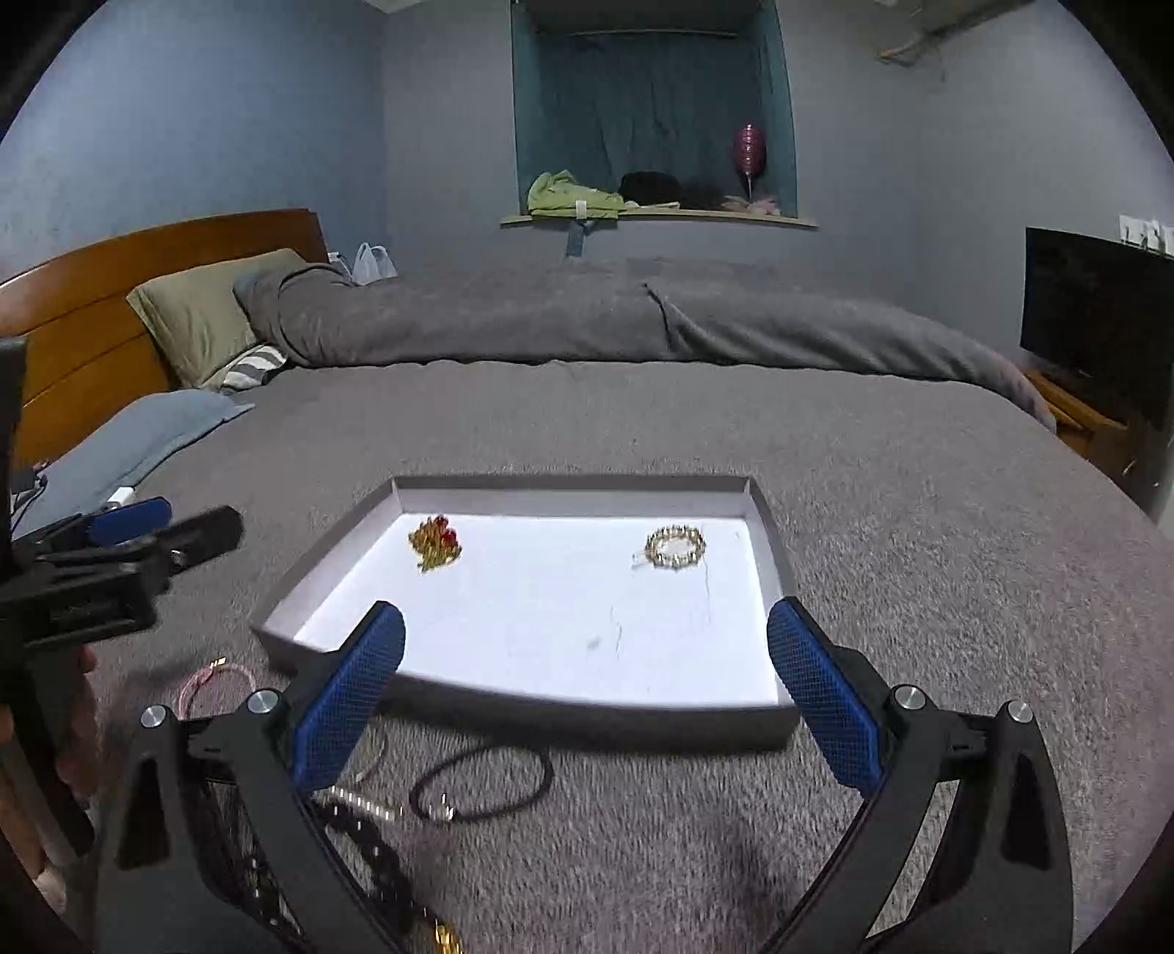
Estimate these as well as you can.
Q1. How wide does the hand have to open to take the round gold hair clip at (662,551)?
A1. 0.041m

Q2. Taking depth into account, what's the distance between the white shallow tray at (552,627) and the grey duvet at (955,544)?
A2. 0.306m

